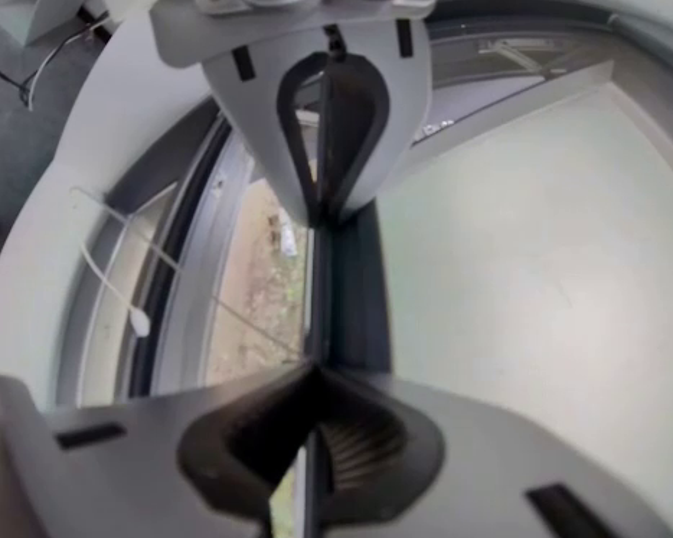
Estimate the distance that separates pixel (159, 323) and the bar @ (358, 287). Roughly is fine.
215 millimetres or so.

how far away is the bar @ (358, 287) from the camera in this shot
Roughly is fine.
Approximately 132 millimetres.

For pixel (333, 59) and pixel (209, 152), whose distance to the camera is larger?
I think pixel (209, 152).

